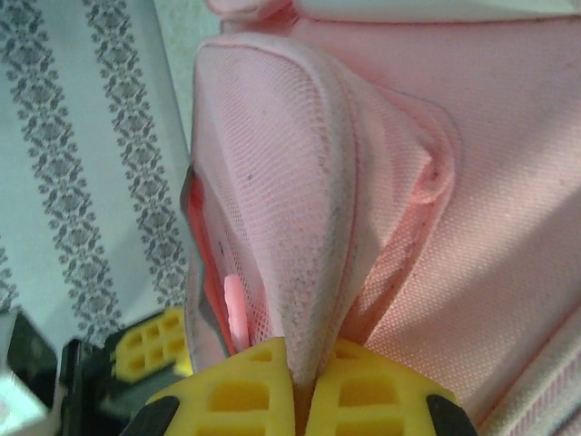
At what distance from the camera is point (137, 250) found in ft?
2.12

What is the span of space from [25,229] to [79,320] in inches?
6.78

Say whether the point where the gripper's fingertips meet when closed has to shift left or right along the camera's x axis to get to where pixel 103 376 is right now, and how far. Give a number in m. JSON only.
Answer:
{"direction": "left", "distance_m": 0.113}

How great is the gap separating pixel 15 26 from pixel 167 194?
344 millimetres

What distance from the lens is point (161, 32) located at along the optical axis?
2.170 ft

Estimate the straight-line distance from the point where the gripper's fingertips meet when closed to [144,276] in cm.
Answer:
62.6

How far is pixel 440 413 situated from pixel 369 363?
0.061 feet

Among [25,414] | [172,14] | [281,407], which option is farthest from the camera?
[172,14]

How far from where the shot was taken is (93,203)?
1.997 ft

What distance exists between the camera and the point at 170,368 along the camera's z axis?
200 millimetres

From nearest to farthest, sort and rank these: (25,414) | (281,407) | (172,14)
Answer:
(281,407)
(25,414)
(172,14)

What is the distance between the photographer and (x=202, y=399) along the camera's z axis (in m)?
0.06

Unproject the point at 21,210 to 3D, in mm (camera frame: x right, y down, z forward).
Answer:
(-431, -12, 558)

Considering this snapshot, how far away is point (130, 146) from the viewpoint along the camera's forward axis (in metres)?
0.64

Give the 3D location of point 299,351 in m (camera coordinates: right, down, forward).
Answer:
(0.002, 0.030, 0.080)

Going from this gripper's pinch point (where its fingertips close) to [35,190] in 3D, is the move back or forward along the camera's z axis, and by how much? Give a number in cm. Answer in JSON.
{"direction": "forward", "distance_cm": 47.4}

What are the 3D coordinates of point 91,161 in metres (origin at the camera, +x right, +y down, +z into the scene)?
(-0.347, -0.098, 0.607)

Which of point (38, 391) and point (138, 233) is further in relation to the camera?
point (138, 233)

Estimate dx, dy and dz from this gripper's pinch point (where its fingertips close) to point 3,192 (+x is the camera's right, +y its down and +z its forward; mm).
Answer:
(-451, -76, 452)

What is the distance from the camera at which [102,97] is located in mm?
615

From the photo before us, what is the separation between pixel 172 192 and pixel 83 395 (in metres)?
0.51

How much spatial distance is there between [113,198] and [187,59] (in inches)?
10.82

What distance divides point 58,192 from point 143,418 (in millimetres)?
645

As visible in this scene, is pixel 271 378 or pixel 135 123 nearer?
pixel 271 378

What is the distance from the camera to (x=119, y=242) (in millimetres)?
631

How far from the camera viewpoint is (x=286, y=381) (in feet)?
0.22

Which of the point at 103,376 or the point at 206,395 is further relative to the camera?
the point at 103,376
